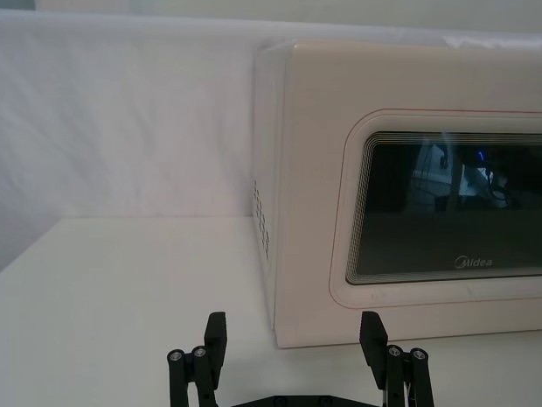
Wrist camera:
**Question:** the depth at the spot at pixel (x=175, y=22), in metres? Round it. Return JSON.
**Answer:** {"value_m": 0.46}

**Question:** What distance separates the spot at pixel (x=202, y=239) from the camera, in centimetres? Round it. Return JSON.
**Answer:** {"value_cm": 51}

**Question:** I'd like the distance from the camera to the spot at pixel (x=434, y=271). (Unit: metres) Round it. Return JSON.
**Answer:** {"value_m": 0.29}

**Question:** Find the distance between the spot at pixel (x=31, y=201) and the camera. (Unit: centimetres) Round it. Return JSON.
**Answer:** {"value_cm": 54}

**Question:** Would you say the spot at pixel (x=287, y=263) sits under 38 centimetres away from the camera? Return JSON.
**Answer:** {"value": true}

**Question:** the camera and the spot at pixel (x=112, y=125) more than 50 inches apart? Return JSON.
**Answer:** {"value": false}

